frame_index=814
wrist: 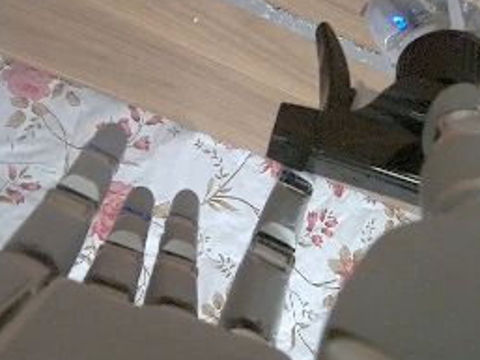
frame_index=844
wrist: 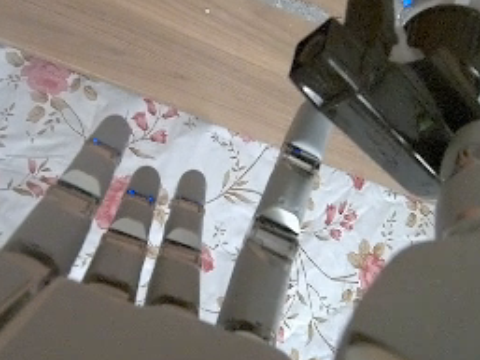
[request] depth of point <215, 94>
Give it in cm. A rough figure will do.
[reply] 53
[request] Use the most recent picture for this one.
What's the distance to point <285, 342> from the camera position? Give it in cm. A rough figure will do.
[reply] 59
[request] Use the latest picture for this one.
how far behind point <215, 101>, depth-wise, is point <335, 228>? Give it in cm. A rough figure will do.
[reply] 10
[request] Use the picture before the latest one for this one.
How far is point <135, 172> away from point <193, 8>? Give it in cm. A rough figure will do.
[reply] 25
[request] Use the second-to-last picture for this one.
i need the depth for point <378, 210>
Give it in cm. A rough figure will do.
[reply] 70
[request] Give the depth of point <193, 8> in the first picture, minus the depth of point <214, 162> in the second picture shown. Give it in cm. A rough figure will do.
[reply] -22
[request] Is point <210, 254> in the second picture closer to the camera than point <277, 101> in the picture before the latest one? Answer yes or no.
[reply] No
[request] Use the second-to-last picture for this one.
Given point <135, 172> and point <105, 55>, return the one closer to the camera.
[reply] point <105, 55>
